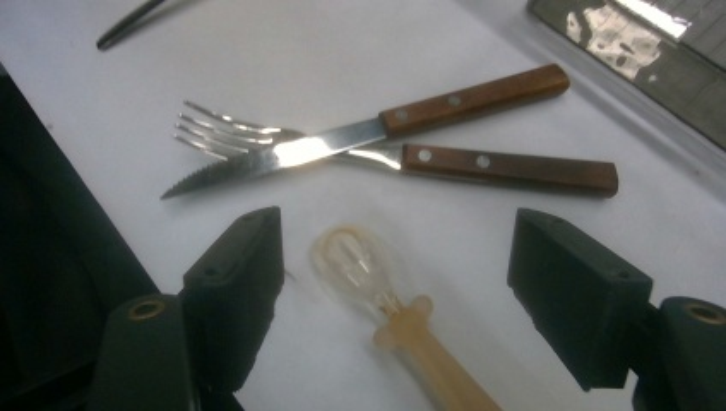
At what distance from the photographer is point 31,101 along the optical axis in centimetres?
19.9

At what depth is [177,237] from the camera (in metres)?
0.172

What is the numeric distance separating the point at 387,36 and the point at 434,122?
6.6 centimetres

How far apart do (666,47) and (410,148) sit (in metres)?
0.130

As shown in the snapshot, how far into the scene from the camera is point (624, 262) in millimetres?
71

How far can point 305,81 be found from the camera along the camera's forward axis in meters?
0.201

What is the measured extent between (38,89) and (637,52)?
316 millimetres

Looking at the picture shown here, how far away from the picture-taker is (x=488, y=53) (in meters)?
0.204

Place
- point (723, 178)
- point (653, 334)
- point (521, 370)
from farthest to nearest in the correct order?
point (723, 178), point (521, 370), point (653, 334)

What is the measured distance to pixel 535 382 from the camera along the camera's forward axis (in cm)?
14.7

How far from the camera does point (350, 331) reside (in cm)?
15.6

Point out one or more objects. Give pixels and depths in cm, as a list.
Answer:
- wooden-handled knife [360, 136]: 17.9 cm

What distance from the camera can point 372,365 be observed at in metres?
0.151

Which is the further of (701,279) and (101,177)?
(101,177)

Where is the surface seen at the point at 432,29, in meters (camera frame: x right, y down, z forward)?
(0.040, -0.101, 0.211)

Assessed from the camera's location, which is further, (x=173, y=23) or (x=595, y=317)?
(x=173, y=23)

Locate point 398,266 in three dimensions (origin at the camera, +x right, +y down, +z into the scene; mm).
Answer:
(16, 26, 165)

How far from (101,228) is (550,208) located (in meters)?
0.210
